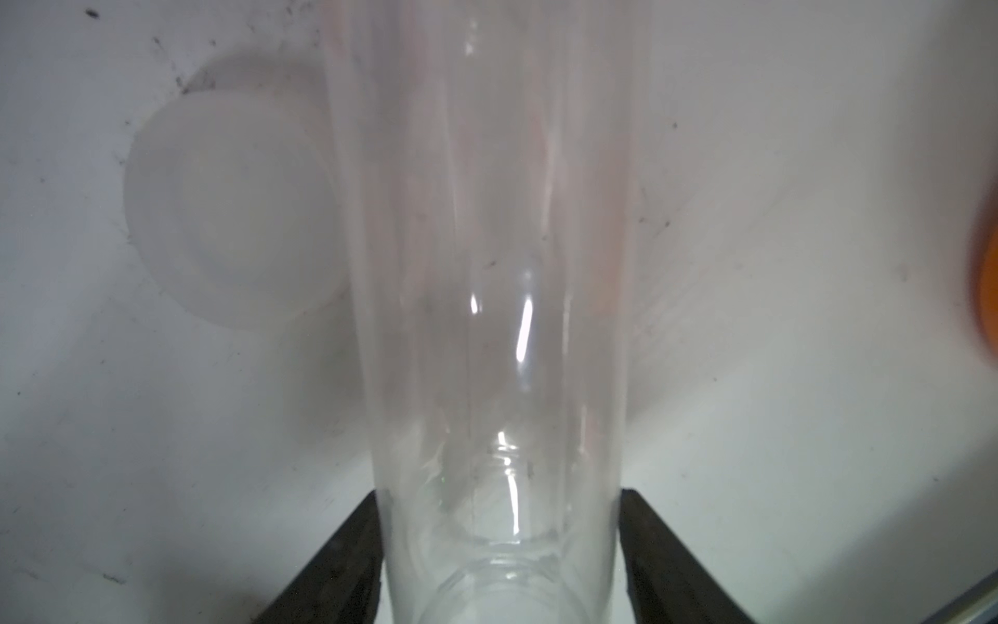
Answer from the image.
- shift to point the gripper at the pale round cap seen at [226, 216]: 8.0 cm left, then 6.5 cm up
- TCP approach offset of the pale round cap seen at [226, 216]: 3.8 cm
